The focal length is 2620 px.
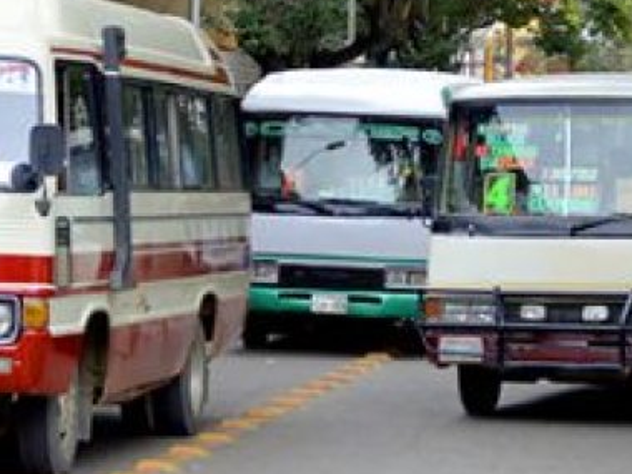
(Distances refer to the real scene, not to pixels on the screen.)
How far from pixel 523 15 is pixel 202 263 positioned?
35.9m

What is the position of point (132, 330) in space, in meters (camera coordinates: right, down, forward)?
(-1.11, 0.56, 15.79)

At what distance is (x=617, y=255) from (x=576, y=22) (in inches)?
1467

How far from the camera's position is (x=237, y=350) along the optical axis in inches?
1049

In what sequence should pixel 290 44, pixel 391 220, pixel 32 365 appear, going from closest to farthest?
1. pixel 32 365
2. pixel 391 220
3. pixel 290 44

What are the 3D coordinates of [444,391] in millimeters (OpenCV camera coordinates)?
(1093, 1311, 22243)

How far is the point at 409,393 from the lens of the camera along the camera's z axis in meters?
22.0

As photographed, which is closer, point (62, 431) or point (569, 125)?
point (62, 431)

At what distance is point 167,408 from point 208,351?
88 centimetres

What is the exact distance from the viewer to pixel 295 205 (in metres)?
26.0

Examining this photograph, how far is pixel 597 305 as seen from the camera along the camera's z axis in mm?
18852

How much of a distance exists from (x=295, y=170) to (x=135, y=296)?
1035 cm

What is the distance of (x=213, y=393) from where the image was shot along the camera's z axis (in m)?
21.5

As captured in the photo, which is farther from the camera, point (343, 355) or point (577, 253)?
point (343, 355)

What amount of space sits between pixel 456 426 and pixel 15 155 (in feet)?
19.2

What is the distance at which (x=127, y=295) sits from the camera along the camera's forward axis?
51.3 ft

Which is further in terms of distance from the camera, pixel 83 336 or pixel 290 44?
pixel 290 44

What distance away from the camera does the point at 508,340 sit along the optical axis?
19025 millimetres

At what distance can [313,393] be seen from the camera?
21809 mm

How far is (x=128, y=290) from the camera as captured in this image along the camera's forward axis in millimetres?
15542

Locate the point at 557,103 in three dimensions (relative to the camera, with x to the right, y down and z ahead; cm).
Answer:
(180, -99, 1947)

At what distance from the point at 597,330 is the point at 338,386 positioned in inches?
164

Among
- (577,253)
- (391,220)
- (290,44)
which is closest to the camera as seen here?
(577,253)
